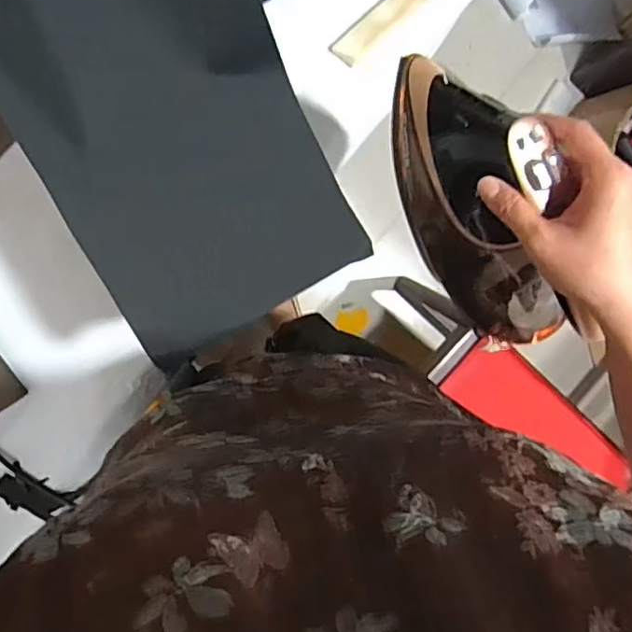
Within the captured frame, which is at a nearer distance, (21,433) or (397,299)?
(21,433)

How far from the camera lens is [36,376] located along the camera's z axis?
658 millimetres

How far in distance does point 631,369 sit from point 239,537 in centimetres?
27.7

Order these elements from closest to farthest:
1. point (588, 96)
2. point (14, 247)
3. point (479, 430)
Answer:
1. point (479, 430)
2. point (14, 247)
3. point (588, 96)

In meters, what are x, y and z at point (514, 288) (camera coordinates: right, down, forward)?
(0.168, -0.024, 0.519)

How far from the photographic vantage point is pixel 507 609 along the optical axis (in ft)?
0.679

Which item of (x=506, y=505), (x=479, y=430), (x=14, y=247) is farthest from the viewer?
(x=14, y=247)

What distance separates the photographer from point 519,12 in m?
1.406

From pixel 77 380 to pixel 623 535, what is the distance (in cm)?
58.6

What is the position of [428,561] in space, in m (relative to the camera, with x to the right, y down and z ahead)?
(0.040, 0.088, 0.217)

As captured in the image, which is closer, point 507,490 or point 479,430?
point 507,490

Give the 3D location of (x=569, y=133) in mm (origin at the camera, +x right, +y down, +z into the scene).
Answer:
(163, -119, 394)

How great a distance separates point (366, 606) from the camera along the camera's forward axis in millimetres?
208

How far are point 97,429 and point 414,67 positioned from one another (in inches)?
20.19

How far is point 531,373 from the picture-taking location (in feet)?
3.345

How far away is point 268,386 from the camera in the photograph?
43.5 cm

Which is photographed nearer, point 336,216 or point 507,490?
point 507,490

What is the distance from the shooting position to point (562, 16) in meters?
1.470

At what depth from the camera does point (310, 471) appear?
0.887 ft

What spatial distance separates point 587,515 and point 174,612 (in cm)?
16.2

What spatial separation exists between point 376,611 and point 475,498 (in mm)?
68

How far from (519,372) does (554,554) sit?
2.691ft

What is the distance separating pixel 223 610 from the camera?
0.204 m
